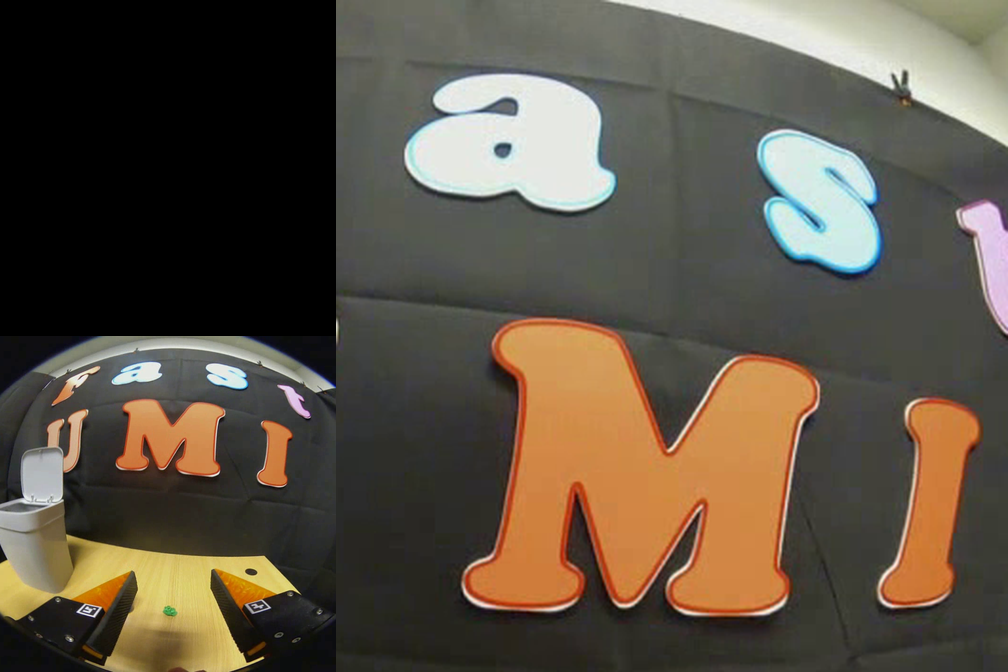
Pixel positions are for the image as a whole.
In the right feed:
> How far is the spot at <612, 200> from where the picture was taken?
about 70.7cm
> camera to the spot at <774, 239> distance pls
about 78.8cm
> Estimate depth: the spot at <970, 193>.
about 102.2cm
> Could you check which is nearer to the camera, the spot at <562, 606> or the spot at <736, 39>?
the spot at <562, 606>
> Which one is deeper in the image, the spot at <995, 505> or the spot at <772, 383>?
the spot at <995, 505>
